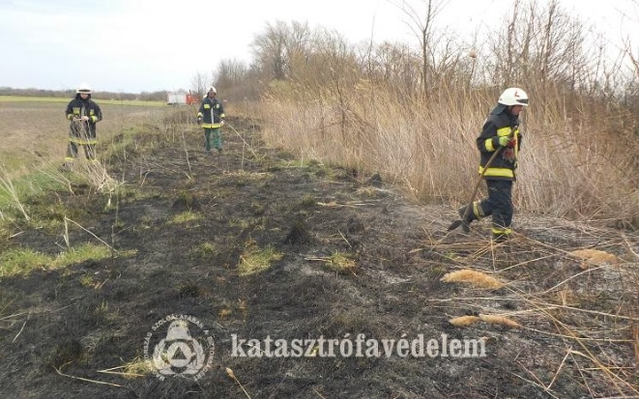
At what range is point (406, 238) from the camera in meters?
4.55

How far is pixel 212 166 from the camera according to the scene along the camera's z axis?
32.3 ft

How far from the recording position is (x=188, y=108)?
19.4 meters

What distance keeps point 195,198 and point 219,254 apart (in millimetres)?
2153

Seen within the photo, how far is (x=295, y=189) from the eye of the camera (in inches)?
287

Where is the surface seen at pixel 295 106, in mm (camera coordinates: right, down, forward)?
(-666, -2559, 12234)

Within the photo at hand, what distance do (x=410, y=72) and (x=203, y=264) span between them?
202 inches

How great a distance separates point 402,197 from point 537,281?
3.06m

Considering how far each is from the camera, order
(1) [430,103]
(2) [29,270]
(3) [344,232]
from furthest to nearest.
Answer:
(1) [430,103], (3) [344,232], (2) [29,270]

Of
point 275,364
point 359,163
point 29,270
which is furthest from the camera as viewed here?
point 359,163

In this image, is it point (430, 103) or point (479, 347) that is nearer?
point (479, 347)

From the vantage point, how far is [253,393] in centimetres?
219

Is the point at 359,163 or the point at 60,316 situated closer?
the point at 60,316

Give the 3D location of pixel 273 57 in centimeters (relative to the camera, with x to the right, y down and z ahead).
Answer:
(-229, -703, 2194)

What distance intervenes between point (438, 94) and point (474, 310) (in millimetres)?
4454

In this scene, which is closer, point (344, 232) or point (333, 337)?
point (333, 337)

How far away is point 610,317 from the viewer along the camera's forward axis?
2.71 metres

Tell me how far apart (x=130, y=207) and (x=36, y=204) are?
1331mm

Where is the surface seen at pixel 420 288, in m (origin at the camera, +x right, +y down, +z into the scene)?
(0.76, 0.68, 3.37)

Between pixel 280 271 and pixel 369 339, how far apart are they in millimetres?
1322

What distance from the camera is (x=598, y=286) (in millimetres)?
3172

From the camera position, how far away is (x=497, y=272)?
3.57 meters

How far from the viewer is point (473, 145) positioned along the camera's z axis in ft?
18.9
